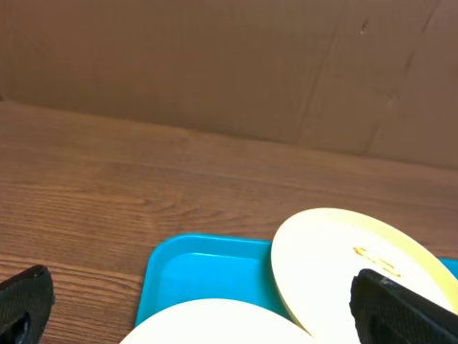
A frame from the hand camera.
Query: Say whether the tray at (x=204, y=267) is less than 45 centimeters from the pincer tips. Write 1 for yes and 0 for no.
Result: 1
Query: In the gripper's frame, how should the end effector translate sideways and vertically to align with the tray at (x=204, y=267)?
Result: right: 0.2 centimeters, down: 15.2 centimeters
